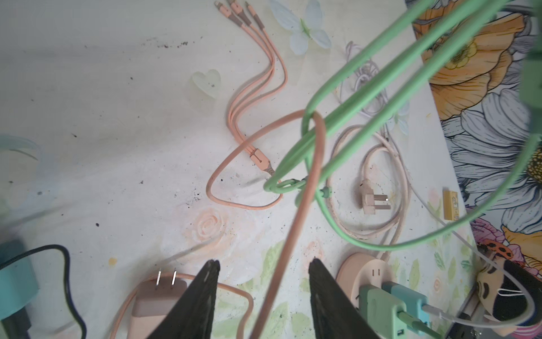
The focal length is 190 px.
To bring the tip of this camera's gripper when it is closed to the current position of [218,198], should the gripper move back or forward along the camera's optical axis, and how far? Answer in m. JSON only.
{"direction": "forward", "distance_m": 0.125}

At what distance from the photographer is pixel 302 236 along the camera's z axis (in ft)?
0.853

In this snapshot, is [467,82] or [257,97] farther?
[467,82]

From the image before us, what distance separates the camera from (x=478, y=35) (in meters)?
0.421

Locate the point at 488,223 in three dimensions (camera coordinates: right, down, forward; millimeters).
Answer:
(591, 148, 501)

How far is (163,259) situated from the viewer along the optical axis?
0.625 feet

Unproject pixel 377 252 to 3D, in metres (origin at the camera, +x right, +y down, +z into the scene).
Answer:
(0.190, 0.139, 0.318)

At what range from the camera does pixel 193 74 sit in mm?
222

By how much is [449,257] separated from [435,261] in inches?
2.26

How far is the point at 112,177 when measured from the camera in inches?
7.10

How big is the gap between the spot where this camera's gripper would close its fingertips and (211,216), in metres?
0.133

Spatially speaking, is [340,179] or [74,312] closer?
[74,312]

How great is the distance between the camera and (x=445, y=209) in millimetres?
421

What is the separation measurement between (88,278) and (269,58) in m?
0.299

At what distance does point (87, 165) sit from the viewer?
0.570 feet

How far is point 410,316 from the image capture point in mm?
211

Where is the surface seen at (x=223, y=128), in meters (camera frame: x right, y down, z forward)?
(-0.050, -0.040, 0.230)

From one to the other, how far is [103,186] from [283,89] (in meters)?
0.234

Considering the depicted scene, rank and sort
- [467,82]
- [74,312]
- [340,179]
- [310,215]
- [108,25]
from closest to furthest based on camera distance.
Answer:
[74,312] → [108,25] → [310,215] → [340,179] → [467,82]

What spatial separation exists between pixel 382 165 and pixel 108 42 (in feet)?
1.386

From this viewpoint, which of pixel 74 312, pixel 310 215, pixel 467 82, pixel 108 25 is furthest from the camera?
pixel 467 82

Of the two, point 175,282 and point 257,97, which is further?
point 257,97

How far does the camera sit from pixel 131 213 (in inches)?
7.22

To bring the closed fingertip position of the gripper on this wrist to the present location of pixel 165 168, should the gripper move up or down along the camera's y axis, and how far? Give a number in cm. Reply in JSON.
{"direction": "up", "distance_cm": 4.6}

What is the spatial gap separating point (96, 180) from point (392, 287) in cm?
37.1

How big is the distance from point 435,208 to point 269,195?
40.2 cm

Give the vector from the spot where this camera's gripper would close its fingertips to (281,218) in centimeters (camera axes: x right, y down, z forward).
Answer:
(2.3, 1.7, 15.5)
